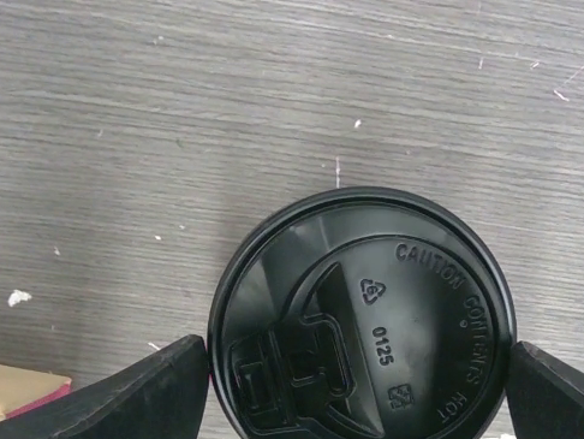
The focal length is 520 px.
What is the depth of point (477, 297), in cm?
14.4
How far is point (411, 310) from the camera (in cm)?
14.3
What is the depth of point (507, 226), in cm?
24.5
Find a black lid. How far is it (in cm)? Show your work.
Location: (362, 326)
Edge pixels: (209, 339), (513, 339)
Size in pixels = 513 - 209 = 304 px
True size: about 8.5 cm
Depth = focal length * true size / size in pixels = 520 * 8.5 / 304 = 14.5 cm
